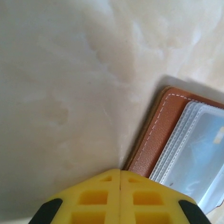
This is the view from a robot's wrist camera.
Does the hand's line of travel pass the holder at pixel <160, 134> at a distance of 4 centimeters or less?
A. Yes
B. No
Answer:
A
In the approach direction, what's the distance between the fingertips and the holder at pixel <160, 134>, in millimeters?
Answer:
7 millimeters
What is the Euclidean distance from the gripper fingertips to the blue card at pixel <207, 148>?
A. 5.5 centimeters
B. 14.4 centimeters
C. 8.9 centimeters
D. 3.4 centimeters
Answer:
A
